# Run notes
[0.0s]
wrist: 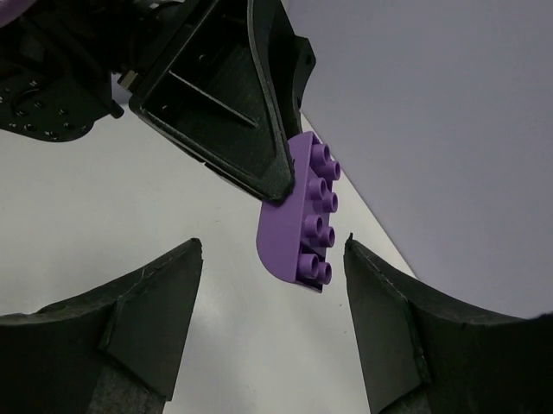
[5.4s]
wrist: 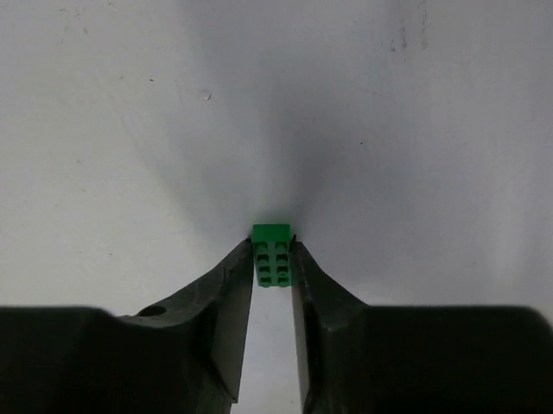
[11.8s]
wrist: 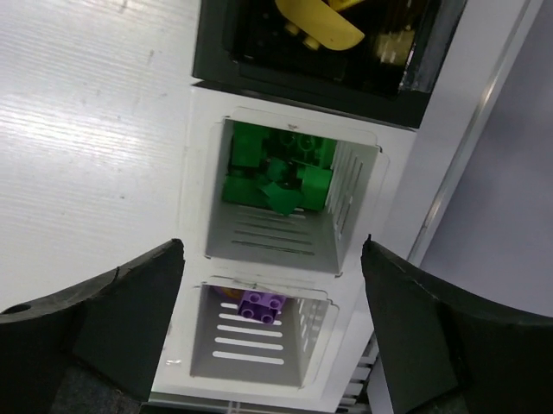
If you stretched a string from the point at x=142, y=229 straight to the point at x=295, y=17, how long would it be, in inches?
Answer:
8.8 in
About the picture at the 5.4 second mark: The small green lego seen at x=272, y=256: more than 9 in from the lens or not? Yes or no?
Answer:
No
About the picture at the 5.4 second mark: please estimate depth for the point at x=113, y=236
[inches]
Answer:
5.9 in
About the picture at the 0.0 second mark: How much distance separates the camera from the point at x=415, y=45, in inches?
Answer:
17.4 in
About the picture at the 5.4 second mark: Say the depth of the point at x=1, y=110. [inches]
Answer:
4.3 in
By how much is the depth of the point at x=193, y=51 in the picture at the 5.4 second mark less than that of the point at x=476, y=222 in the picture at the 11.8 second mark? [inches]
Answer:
8.4 in
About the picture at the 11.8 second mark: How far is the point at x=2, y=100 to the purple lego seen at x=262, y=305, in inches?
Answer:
10.2 in
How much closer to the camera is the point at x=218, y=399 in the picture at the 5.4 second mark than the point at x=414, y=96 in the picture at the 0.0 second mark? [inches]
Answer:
15.1 in
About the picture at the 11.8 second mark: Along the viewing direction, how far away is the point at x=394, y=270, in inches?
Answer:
4.2 in
